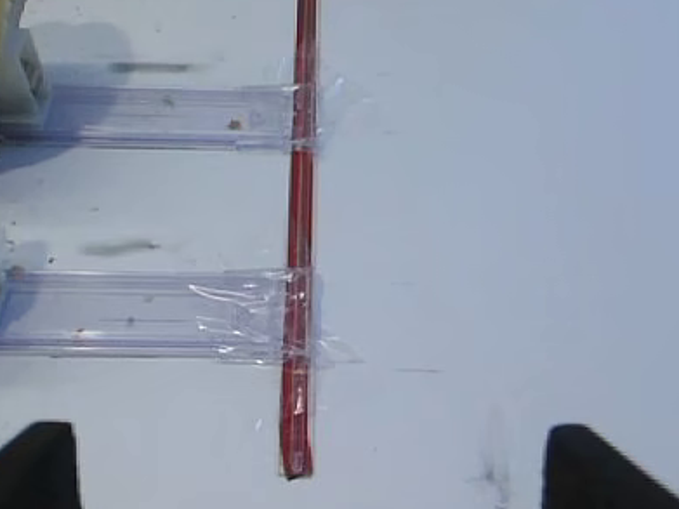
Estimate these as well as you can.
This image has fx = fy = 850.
- how far away is the point at (337, 139) from the camera in this shot
(A) 39.5 centimetres
(B) 61.5 centimetres
- A
- Depth of the point at (254, 416) from the viewer?
(A) 12.6 centimetres
(B) 19.8 centimetres
(C) 8.1 centimetres
(D) 31.1 centimetres
- D
- depth from camera for the point at (535, 284)
(A) 35.0 centimetres
(B) 16.3 centimetres
- A
- Which of the two, the point at (231, 336) or the point at (266, 143), is further from the camera?
(A) the point at (231, 336)
(B) the point at (266, 143)
- B
- Is the separation between the point at (153, 212) and the camera under 20 centimetres?
(A) Yes
(B) No
- B
- Find the depth of the point at (445, 259).
(A) 35.7 centimetres
(B) 19.9 centimetres
(C) 63.8 centimetres
- A
